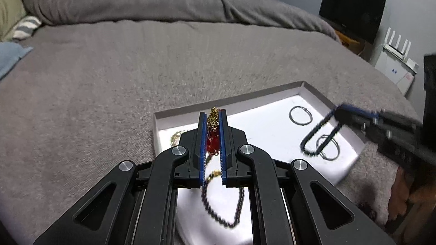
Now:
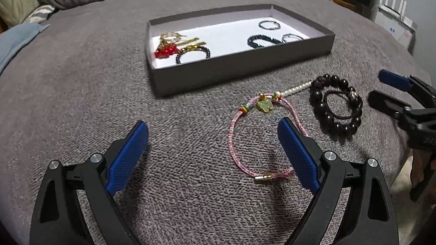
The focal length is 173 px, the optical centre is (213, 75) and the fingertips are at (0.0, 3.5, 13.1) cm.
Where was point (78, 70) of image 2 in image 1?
[68, 177]
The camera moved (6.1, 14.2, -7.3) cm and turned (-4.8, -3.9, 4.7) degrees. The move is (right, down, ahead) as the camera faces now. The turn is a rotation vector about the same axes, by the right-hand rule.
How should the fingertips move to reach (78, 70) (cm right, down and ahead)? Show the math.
Match in image 1: (68, 177)
Lens distortion: too large to triangulate
Estimated depth ≈ 22.3 cm
Right of the camera ≈ -22.5 cm
Down from the camera ≈ -0.7 cm
From the fingertips = (right, down, depth) − fingertips = (-22.5, -0.7, 22.3) − (0.0, 3.5, 13.1) = (-22.5, -4.2, 9.2) cm
Between the fingers? no
